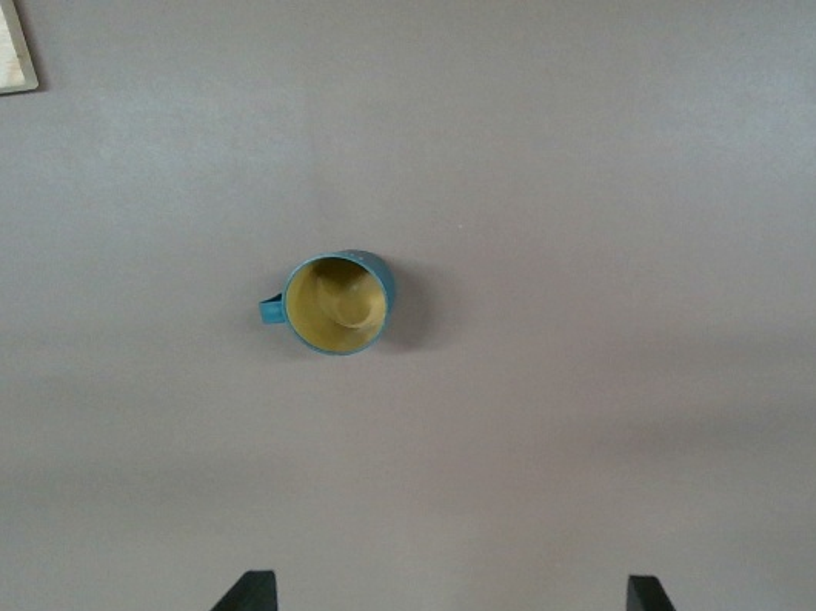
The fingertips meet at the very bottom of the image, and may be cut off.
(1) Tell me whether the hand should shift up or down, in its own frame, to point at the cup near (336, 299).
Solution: It's up.
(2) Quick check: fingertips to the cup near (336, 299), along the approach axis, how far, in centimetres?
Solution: Roughly 41.3 centimetres.
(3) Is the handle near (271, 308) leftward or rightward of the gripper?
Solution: Left, I think.
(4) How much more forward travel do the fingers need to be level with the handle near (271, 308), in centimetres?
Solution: I'd say 33.1 centimetres.
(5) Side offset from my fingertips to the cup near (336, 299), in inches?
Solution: I'd say 5.4 inches left.
